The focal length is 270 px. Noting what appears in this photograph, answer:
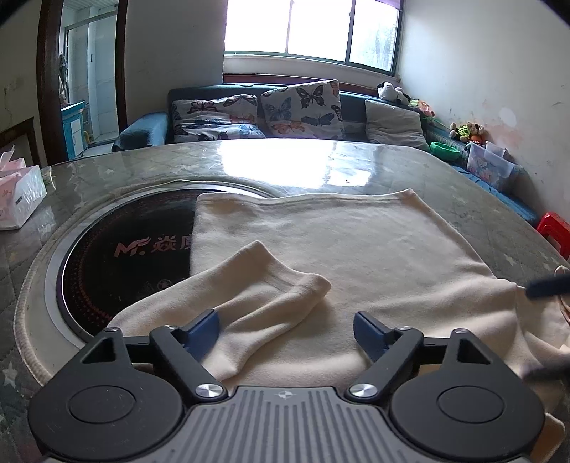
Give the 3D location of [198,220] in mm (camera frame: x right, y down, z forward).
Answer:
(-83, -28, 239)

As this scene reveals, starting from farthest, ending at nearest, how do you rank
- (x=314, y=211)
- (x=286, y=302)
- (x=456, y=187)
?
(x=456, y=187)
(x=314, y=211)
(x=286, y=302)

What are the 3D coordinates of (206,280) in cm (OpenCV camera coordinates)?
(-5.5, 2.0, 17.5)

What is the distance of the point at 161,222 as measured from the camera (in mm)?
253

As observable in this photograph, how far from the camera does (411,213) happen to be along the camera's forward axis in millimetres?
288

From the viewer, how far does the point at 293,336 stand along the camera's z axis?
0.510ft

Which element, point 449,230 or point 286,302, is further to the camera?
point 449,230

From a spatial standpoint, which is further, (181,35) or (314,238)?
(181,35)

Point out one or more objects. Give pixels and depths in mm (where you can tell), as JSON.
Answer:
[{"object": "tissue box", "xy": [18, 199]}, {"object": "black round hotplate", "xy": [118, 256], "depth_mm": 206}, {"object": "red stool", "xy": [554, 232]}, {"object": "cream garment", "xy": [338, 242], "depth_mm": 234}]

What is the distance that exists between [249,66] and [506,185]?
7.936ft

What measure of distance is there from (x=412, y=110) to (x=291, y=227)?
96.54 inches

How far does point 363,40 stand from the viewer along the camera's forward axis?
2.184 m

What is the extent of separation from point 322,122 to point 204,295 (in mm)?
1894

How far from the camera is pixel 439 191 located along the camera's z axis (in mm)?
387

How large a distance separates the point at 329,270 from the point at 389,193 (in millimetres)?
205

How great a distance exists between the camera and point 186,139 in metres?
1.408

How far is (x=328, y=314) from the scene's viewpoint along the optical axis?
6.69 inches

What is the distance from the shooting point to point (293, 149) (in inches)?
18.14
